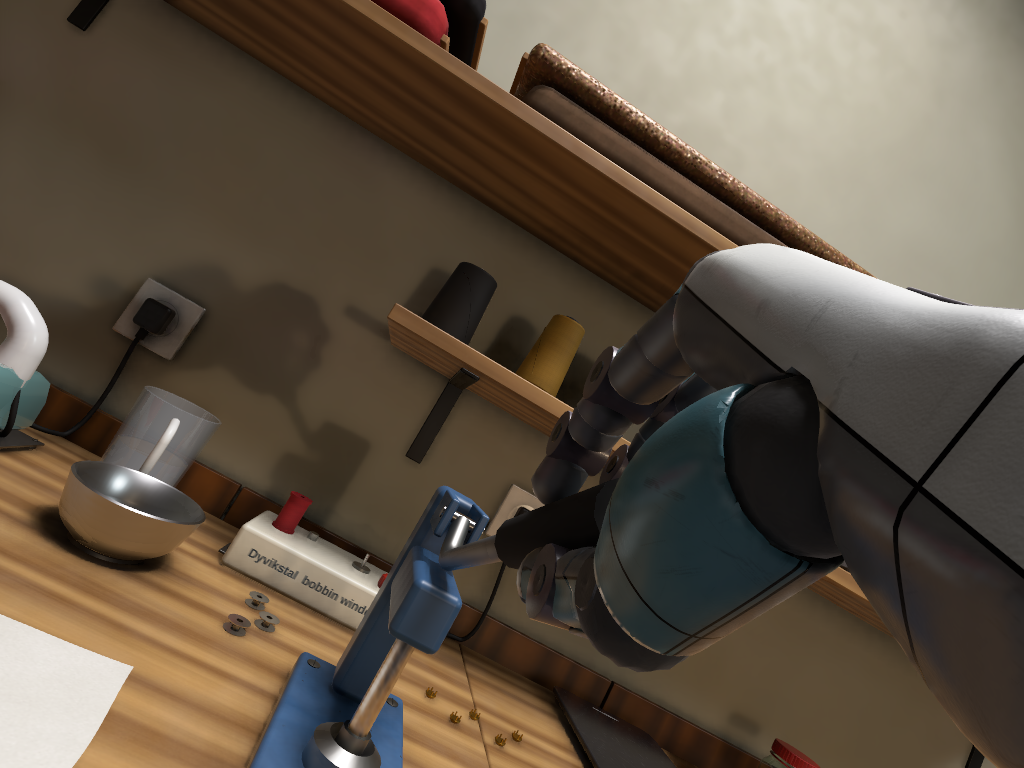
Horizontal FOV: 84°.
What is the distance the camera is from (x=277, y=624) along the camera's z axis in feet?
1.815

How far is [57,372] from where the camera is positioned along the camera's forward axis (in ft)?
2.452

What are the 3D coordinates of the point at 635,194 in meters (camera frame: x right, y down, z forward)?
(0.141, -0.216, 0.644)

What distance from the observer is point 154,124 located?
79.2cm

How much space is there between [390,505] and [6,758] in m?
0.550

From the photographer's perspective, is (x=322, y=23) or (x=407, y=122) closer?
(x=322, y=23)

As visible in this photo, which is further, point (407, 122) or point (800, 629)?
point (800, 629)

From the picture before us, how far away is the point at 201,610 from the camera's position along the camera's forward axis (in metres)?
0.500

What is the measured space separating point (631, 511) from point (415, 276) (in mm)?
777

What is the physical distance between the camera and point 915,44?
1048 mm

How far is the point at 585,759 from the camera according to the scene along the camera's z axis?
647 millimetres

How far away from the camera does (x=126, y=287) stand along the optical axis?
770 millimetres

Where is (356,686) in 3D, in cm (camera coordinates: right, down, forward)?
(-12.2, 23.7, 44.4)

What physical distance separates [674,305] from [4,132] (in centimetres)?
98.8

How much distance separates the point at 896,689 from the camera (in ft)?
3.104

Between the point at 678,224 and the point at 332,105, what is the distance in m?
0.539

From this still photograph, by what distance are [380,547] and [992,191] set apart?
1.262 m

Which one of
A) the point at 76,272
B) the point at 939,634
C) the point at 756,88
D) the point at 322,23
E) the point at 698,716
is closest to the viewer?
the point at 939,634

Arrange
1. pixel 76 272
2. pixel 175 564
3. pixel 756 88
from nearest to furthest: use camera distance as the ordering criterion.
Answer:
1. pixel 175 564
2. pixel 76 272
3. pixel 756 88

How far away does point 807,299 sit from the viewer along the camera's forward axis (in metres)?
0.100

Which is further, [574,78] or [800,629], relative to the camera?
[800,629]

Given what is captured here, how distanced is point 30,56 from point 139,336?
41.7cm

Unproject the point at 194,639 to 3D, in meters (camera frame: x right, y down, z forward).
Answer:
(-0.253, 0.203, 0.450)
